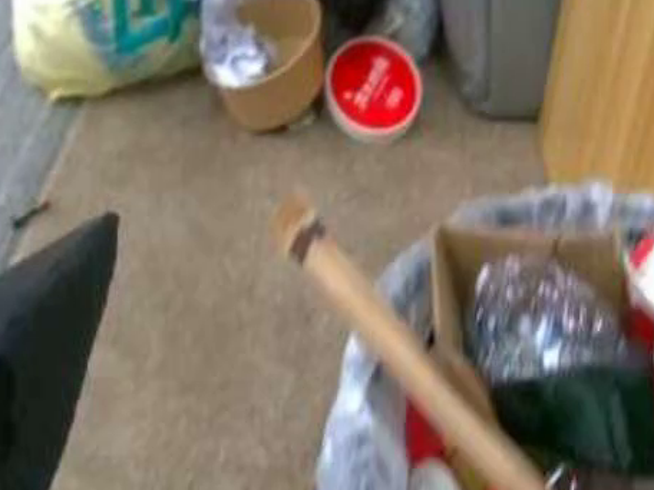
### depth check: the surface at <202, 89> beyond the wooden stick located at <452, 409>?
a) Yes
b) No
a

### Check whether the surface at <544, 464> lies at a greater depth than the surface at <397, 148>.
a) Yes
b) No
b

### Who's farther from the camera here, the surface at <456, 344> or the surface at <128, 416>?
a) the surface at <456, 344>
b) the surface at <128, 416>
b

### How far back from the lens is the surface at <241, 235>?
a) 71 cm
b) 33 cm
a

